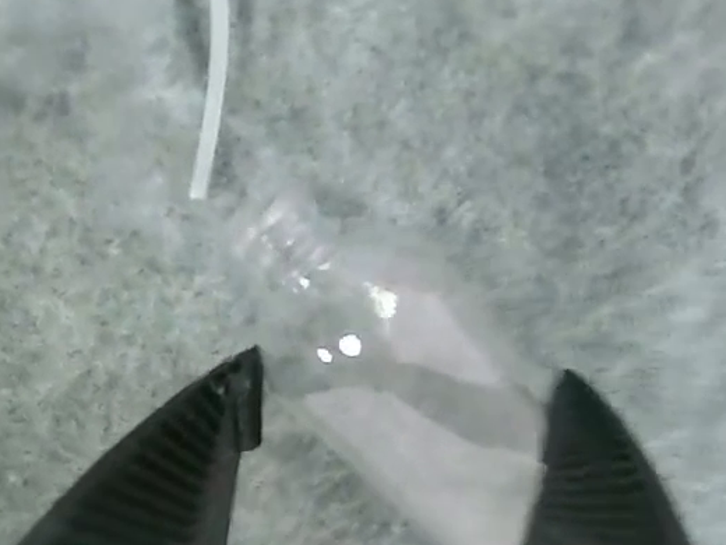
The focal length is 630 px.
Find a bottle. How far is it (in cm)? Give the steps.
Position in the image: (387, 357)
Opposite edges: (330, 443), (471, 290)
Span in the image = √((471 - 330)² + (443 - 290)²) = 208 px
Real span ≈ 5.2 cm
Depth = focal length × real span / span in the image = 630 × 5.2 / 208 = 15.8 cm
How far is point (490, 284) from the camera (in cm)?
15.8
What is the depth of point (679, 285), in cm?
16.8
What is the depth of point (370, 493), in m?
0.171
